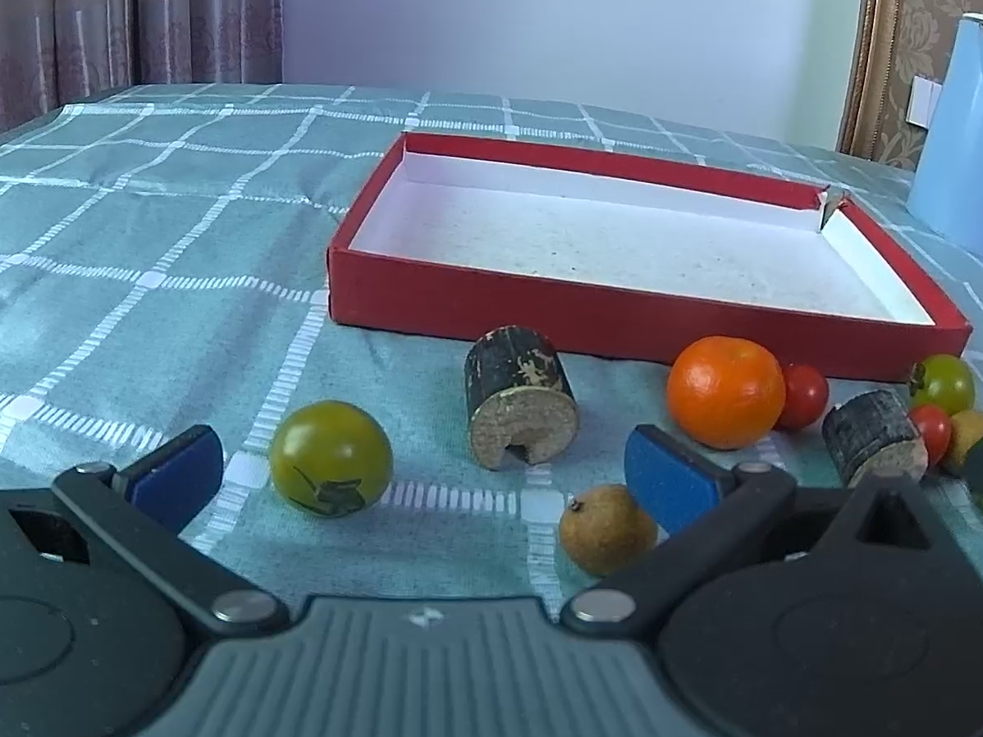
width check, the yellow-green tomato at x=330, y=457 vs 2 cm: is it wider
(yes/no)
Yes.

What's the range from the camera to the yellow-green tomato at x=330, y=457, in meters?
0.151 m.

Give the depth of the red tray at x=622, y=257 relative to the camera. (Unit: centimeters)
31.7 cm.

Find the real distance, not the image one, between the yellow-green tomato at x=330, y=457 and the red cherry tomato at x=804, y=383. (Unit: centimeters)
17.0 cm.

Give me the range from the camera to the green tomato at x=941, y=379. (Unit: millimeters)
187 mm.

